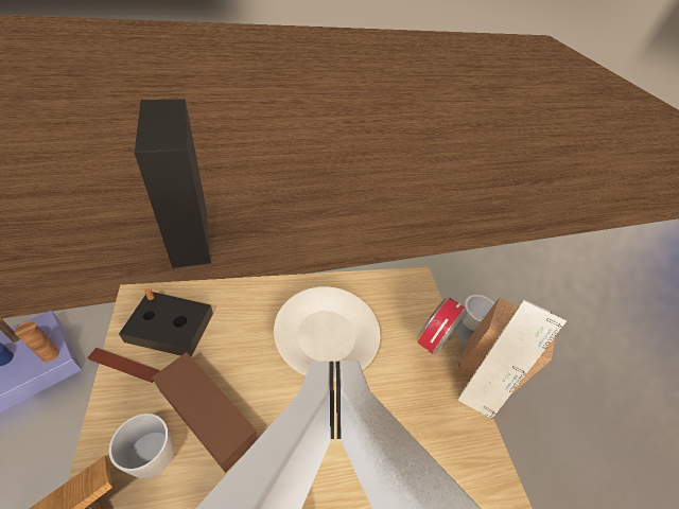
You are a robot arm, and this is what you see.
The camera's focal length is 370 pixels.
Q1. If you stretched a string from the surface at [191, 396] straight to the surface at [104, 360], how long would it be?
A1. 15.1cm.

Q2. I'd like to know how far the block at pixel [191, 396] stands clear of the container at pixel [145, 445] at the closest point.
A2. 1.8cm.

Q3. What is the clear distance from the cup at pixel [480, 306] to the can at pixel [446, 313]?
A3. 1.5cm.

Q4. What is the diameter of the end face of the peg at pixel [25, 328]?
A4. 2.0cm.

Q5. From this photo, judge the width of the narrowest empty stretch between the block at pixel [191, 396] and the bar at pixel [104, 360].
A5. 1.6cm.

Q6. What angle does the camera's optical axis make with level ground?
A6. 47 deg.

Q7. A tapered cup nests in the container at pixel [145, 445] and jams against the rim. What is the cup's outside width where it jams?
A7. 5.3cm.

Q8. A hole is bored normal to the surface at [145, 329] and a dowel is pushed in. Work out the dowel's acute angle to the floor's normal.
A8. 0 deg.

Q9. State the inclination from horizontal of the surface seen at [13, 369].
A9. 0 deg.

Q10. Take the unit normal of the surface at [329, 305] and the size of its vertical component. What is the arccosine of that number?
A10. 26 deg.

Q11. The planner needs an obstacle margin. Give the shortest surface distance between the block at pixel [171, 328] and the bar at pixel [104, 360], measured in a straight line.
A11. 2.1cm.

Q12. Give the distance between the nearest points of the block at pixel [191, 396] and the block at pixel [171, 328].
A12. 1.4cm.

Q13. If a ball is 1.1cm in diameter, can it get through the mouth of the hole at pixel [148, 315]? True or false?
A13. True.

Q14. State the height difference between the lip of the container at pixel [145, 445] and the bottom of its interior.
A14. 4.8cm.

